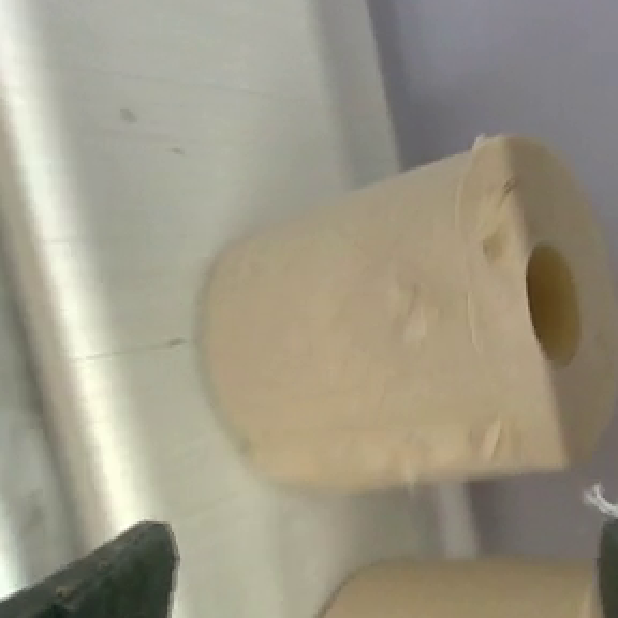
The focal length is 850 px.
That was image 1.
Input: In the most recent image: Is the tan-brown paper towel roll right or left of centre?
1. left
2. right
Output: 2
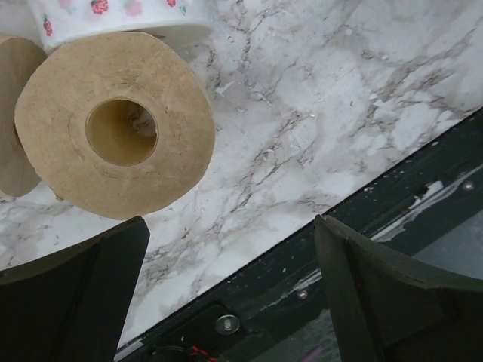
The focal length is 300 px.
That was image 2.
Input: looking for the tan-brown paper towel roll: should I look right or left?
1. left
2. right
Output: 1
